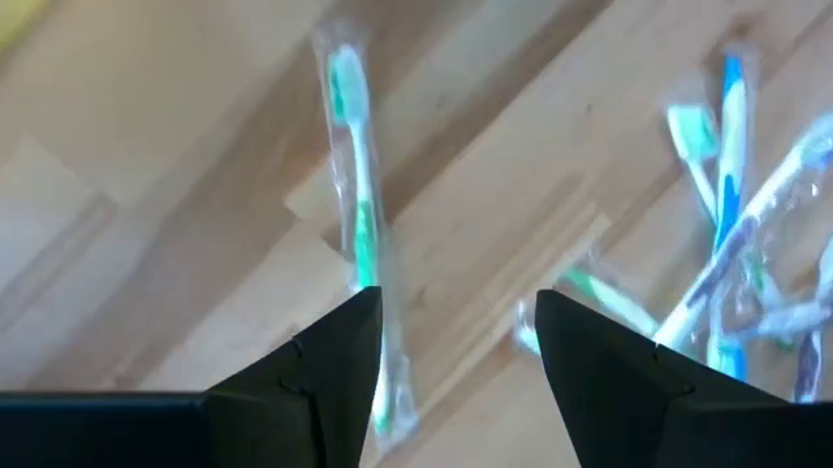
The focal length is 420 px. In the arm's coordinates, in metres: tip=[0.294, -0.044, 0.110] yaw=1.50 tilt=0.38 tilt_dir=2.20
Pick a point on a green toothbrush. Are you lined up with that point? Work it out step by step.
Green toothbrush: at (365, 243)
Where the gripper would land: (379, 255)
Offset right in the picture ≈ -0.007 m
Offset up in the picture ≈ 0.005 m
Picture right, in the arm's axes = (cos(yaw), sin(yaw)) = (cos(1.50), sin(1.50)) = (0.071, 0.997)
Picture up, in the arm's axes = (-sin(yaw), cos(yaw)) = (-0.997, 0.071)
Move = offset right * picture right + offset up * picture up = -0.007 * (0.071, 0.997) + 0.005 * (-0.997, 0.071) = (-0.005, -0.007) m
Target = tip + move = (0.294, -0.044) + (-0.005, -0.007) = (0.289, -0.051) m
Distance to move = sqrt((-0.005)^2 + (-0.007)^2) = 0.009 m
Lined up (within 0.02 m)? 0.009 < 0.02, so yes
